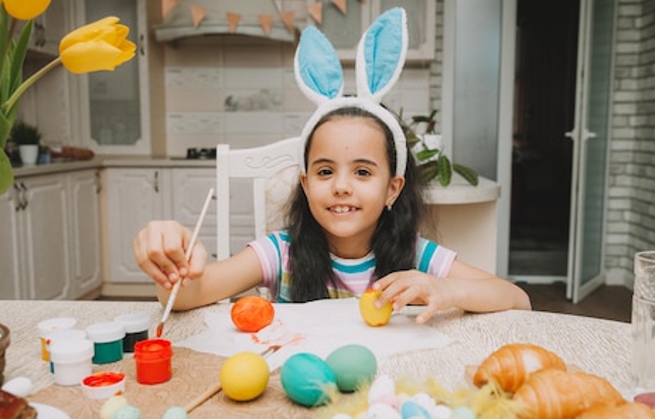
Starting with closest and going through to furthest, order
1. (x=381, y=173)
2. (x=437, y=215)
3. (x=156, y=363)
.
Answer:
(x=156, y=363), (x=381, y=173), (x=437, y=215)

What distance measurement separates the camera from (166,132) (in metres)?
4.69

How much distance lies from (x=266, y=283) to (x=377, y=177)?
1.17ft

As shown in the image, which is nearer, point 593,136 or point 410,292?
point 410,292

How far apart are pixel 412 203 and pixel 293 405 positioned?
34.0 inches

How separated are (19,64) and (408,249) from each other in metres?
0.87

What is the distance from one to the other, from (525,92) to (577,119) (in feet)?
14.1

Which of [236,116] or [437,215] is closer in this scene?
[437,215]

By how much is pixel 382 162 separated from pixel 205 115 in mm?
3511

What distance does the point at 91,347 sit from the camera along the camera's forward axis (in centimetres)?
78

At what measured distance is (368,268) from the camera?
1437 mm

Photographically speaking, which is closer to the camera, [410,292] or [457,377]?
[457,377]

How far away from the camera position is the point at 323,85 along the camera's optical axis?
124 cm

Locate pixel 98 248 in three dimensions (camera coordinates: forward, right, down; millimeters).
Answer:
(4203, -1484, 253)

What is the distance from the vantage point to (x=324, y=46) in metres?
1.19

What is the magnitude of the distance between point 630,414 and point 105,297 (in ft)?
13.8

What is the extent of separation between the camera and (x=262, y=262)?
140cm

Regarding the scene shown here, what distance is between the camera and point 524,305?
1.25 meters

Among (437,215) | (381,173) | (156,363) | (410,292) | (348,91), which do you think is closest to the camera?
(156,363)

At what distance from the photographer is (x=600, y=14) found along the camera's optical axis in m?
4.15

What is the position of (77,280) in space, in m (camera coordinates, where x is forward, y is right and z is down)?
(3.92, -1.51, 0.43)

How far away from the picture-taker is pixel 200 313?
3.61ft

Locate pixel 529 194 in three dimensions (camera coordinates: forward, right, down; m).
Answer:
(8.03, 2.54, -0.19)
